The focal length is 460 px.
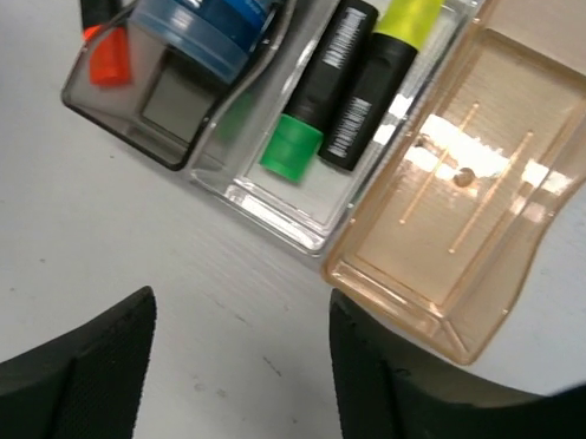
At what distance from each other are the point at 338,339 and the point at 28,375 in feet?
0.249

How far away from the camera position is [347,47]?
25.9 cm

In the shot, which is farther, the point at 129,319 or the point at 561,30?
the point at 561,30

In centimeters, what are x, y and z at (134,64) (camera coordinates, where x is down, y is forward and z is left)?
(-10.1, 29.9, 10.3)

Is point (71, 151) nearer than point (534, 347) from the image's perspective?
No

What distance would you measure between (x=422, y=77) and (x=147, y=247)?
19.9 cm

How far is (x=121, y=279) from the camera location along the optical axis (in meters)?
0.306

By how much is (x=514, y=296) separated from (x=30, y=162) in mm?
312

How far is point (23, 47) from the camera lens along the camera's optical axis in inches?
12.35

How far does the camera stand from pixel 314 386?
28.5 cm

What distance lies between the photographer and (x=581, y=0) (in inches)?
7.96

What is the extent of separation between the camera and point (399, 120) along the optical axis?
10.73 inches

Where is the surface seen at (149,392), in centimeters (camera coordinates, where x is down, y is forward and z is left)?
(11.9, 30.5, 9.9)

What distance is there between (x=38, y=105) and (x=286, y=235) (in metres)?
0.196

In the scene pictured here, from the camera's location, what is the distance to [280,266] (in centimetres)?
28.7

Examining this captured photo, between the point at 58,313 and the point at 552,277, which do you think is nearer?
the point at 552,277

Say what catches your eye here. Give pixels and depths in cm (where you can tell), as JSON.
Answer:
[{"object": "dark grey bin", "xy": [165, 98], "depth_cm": 29.7}, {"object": "tan-orange bin", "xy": [473, 181], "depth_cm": 26.6}, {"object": "clear bin", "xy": [272, 210]}]

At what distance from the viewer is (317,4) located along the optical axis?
0.278 m
